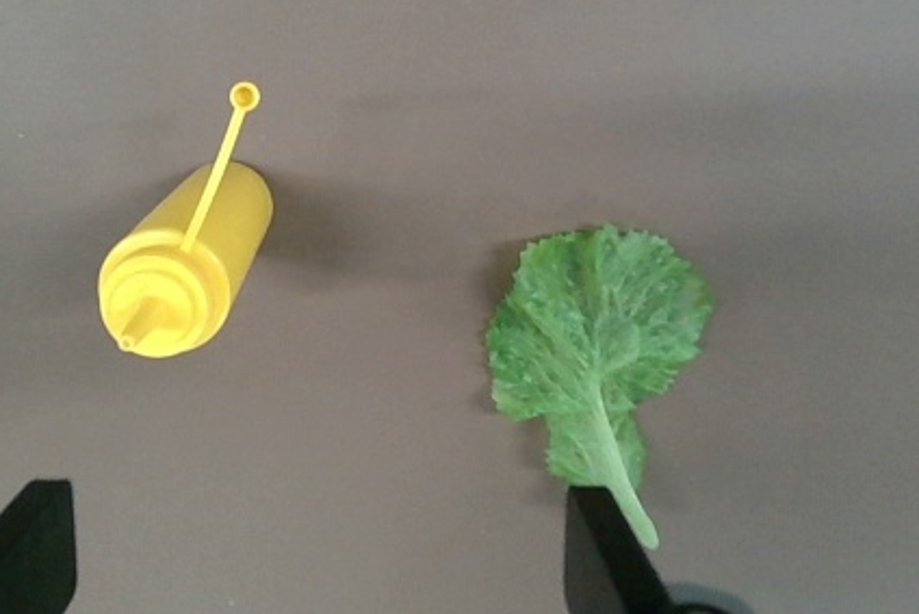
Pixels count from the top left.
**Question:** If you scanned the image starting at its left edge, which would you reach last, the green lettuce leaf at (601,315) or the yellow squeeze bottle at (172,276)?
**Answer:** the green lettuce leaf

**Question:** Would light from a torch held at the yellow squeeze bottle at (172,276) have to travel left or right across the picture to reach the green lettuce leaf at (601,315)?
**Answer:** right

